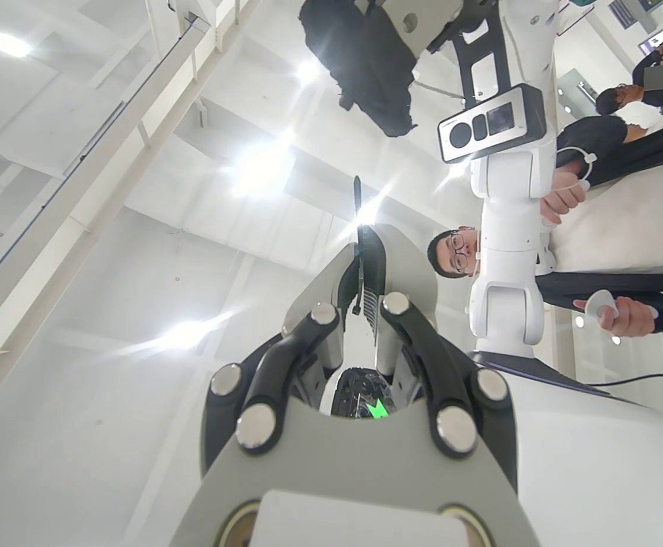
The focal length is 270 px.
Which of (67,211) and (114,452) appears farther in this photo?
(114,452)

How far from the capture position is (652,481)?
0.26 m

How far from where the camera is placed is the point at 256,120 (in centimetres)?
494.2

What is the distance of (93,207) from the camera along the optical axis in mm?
3623

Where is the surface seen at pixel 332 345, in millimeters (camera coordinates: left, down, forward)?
(-1, 23, 92)

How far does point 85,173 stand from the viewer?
3.33 meters

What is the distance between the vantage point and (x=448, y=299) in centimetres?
544.1

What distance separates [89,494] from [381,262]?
5695mm

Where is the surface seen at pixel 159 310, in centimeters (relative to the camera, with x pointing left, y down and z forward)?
(257.1, 50.9, 440.6)

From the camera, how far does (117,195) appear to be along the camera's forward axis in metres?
3.80

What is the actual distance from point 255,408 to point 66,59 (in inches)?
211.53

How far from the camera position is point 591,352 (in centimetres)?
471.0

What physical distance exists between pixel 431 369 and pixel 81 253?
4813mm

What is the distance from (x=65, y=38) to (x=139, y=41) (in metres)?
0.79

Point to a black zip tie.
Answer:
(357, 187)

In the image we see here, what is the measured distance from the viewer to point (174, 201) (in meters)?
4.50

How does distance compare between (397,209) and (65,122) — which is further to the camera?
(397,209)

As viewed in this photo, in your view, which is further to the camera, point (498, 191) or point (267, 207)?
point (267, 207)
